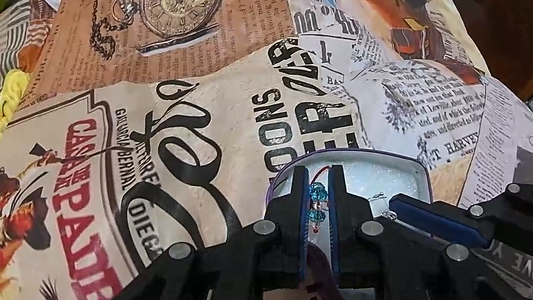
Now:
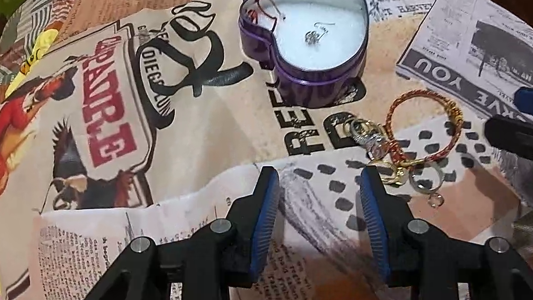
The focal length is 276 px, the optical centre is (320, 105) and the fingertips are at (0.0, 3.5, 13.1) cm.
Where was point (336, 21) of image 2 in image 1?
[388, 187]
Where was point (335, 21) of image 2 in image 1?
[386, 187]
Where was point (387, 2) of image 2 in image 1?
[435, 138]
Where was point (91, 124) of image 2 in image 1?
out of view
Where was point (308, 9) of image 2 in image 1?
[353, 170]
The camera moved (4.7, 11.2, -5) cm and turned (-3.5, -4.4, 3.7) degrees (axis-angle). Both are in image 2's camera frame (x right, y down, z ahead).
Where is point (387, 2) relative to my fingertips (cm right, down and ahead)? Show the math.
Match in image 1: (435, 138)
Lens distortion: too large to triangulate
Depth ≈ 26.0 cm
Right of the camera ≈ 6.7 cm
Down from the camera ≈ -10.4 cm
Offset = (right, down, depth) - fingertips = (6.7, -10.4, 26.0) - (0.0, 3.5, 13.1) = (6.7, -13.9, 12.9) cm
Between the fingers? no
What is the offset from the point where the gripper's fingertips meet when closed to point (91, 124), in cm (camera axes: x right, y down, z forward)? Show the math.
Match in image 1: out of view, so can't triangulate
Depth ≈ 15.5 cm
Right of the camera ≈ -17.5 cm
Down from the camera ≈ 1.5 cm
Offset = (right, down, depth) - fingertips = (-17.5, 1.5, 15.5) - (0.0, 3.5, 13.1) = (-17.5, -2.0, 2.4) cm
Between the fingers? no
